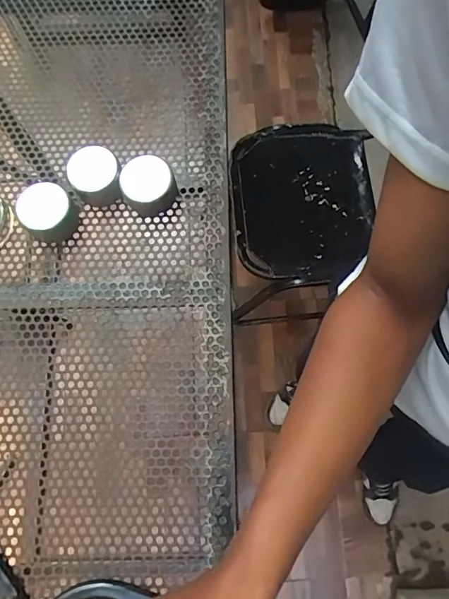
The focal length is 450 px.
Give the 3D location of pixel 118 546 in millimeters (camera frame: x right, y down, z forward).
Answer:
(-141, 328, 596)

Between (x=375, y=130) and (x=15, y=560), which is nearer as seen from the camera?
(x=375, y=130)

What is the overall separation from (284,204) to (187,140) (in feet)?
1.11

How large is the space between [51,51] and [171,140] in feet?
0.81

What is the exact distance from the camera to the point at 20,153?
0.73m

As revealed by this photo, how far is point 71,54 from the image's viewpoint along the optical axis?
0.76 metres

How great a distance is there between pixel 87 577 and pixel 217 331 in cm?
36.7

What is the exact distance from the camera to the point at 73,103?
28.90 inches

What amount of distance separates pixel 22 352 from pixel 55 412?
0.10 meters

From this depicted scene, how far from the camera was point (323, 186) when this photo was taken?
1.03 meters

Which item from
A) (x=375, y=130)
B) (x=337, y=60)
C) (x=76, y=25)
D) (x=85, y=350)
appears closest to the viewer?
(x=375, y=130)

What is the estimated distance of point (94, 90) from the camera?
743 millimetres

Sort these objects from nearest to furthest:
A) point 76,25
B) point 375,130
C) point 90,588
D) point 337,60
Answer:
point 375,130, point 90,588, point 76,25, point 337,60

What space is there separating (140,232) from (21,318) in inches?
8.52

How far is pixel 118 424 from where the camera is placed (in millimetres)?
627

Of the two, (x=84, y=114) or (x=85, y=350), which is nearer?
(x=85, y=350)

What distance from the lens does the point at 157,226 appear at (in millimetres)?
698

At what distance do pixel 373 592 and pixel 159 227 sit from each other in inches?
45.79

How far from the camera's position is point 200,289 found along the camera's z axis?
26.40 inches

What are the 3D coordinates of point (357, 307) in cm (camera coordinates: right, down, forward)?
(10.2, 0.6, 34.4)

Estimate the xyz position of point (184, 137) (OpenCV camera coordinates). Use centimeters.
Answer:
(-6.6, -26.7, 73.8)

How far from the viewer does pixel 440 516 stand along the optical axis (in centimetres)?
126.2

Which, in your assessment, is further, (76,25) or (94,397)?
(76,25)
